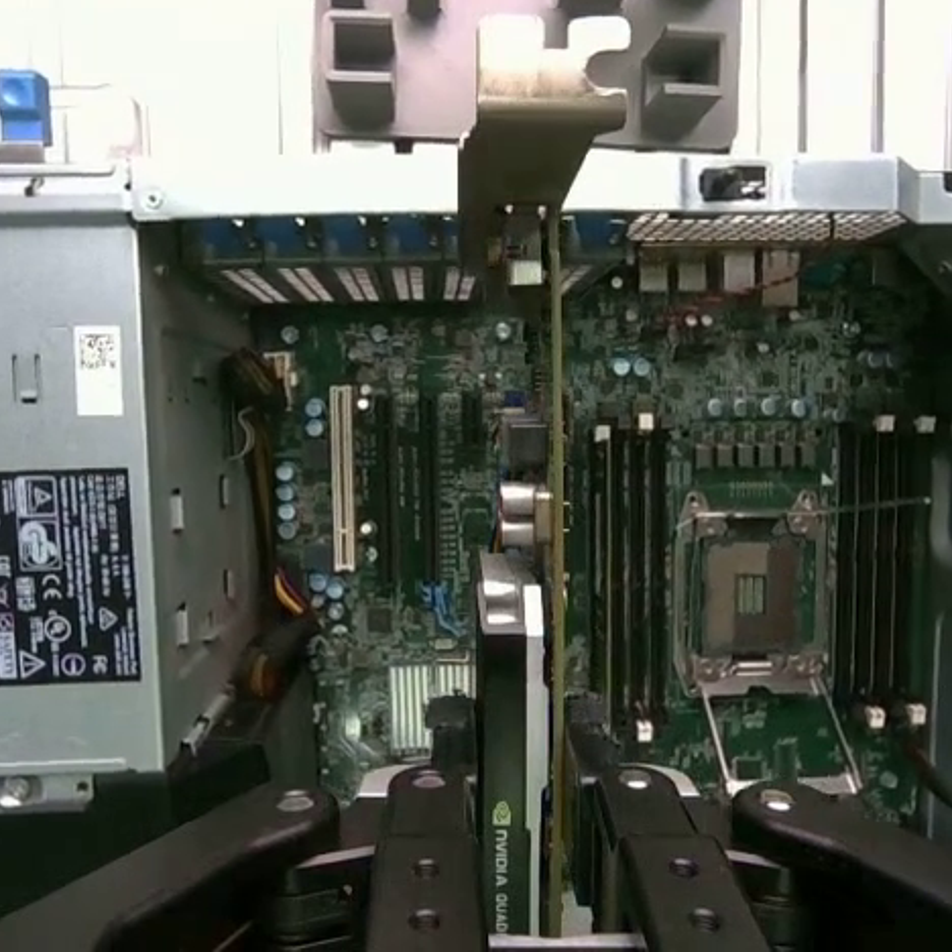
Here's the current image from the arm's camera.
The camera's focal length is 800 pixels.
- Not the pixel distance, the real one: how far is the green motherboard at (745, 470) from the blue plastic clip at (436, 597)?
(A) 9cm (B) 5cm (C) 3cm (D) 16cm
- (D) 16cm
